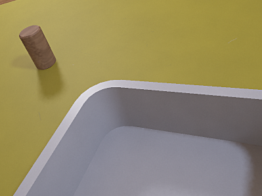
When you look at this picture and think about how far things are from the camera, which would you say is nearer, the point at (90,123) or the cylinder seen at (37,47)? Pretty sure it's the point at (90,123).
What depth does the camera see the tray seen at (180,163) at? I'd say 20.3 cm.
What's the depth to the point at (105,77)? Somewhere near 29.8 cm.
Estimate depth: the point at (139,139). That's 22.6 cm.
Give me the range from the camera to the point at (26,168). Around 23.4 cm.
